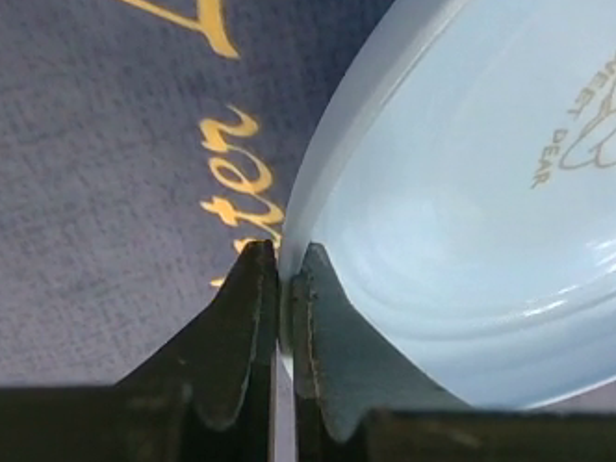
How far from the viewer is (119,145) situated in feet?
0.540

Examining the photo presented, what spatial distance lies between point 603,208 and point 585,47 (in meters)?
0.064

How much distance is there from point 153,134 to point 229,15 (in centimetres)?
3.3

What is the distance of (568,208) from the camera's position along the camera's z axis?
0.189 meters

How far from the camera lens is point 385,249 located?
0.169m

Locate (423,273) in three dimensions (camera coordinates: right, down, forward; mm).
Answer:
(29, 10, 185)

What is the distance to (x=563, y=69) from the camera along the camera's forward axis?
0.147 metres

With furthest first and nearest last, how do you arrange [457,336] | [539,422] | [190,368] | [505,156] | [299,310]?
1. [457,336]
2. [505,156]
3. [299,310]
4. [190,368]
5. [539,422]

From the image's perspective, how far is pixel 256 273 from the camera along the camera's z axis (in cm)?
12.2

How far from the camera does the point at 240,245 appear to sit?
7.51 inches

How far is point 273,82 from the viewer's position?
162 mm

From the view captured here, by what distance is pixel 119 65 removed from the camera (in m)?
0.152

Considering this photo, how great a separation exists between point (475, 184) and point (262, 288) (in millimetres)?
72

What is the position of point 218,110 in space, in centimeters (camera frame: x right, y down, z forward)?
(-2.1, -2.8, 16.4)

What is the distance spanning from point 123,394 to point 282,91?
0.442 feet

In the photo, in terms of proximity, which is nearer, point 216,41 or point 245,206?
point 216,41

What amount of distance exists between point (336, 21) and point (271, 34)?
15 mm

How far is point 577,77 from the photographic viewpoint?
150 mm

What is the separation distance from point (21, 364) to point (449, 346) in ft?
0.392

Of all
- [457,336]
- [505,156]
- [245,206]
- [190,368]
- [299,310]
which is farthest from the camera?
[457,336]

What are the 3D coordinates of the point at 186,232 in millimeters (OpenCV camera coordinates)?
(-31, 0, 185)

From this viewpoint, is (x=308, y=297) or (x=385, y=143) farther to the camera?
(x=385, y=143)

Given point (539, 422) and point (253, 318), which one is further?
point (253, 318)
